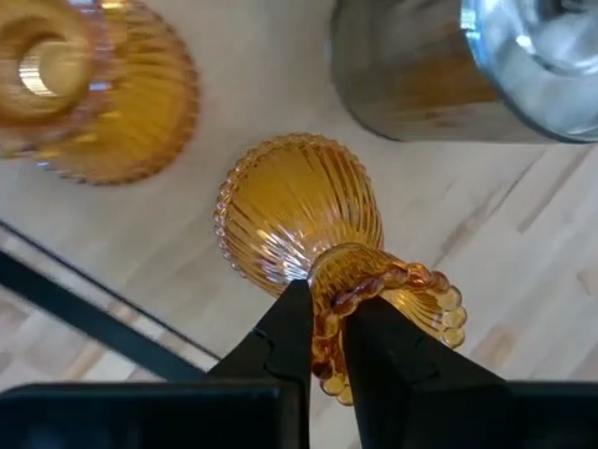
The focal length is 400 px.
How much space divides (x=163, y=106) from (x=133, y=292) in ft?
0.26

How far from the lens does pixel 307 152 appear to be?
13.6 cm

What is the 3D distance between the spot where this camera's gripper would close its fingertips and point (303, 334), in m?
0.04

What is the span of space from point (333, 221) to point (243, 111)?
0.07 m

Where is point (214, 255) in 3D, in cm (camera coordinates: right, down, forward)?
(-3.7, 1.3, 17.5)

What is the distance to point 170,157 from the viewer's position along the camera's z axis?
0.16 m

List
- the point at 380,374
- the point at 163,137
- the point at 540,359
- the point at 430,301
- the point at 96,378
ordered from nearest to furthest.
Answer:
the point at 380,374 → the point at 430,301 → the point at 163,137 → the point at 96,378 → the point at 540,359

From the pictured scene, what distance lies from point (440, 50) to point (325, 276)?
0.06 meters

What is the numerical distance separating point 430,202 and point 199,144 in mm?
256

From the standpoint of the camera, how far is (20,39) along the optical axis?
0.280ft

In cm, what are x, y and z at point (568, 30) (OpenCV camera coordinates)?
(6.4, -4.6, 9.7)

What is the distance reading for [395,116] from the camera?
0.15 meters

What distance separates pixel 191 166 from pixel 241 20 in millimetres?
61

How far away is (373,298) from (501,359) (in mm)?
410

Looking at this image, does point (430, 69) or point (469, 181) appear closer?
point (430, 69)

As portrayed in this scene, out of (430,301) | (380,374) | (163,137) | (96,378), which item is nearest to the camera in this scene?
(380,374)

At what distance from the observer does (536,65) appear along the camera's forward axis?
0.312 ft

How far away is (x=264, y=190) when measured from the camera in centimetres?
13.2

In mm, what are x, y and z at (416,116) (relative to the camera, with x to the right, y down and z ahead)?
(39, -35, 134)

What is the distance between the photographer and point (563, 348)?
1.471 ft

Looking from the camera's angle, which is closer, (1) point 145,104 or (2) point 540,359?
(1) point 145,104

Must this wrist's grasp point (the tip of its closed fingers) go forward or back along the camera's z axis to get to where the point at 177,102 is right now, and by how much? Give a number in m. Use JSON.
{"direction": "forward", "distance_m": 0.033}

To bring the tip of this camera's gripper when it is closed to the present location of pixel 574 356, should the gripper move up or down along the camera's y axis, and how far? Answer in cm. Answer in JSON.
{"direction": "down", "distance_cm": 12.8}

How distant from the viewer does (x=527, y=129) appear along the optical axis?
100 mm

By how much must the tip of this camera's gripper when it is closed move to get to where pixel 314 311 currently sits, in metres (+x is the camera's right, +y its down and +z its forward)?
(-0.004, 0.000, -0.017)

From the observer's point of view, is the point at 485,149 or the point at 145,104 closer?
the point at 145,104

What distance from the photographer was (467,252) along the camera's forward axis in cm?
38.7
